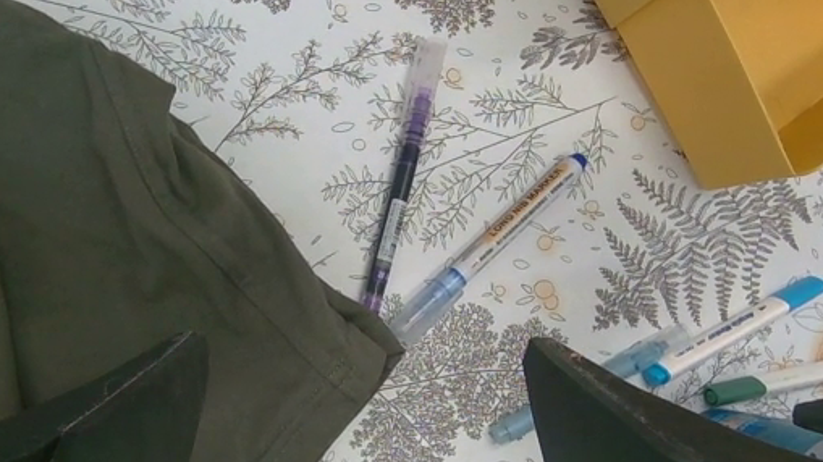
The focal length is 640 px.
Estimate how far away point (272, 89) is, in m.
0.30
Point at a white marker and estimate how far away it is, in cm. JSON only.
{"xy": [715, 340], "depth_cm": 33.4}
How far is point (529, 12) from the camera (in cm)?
33.2
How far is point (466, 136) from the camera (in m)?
0.32
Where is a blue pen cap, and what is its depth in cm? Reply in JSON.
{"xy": [806, 288], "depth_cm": 35.2}
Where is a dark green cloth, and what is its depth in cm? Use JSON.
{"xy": [57, 226], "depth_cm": 24.9}
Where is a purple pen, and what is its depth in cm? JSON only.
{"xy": [424, 78], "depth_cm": 30.9}
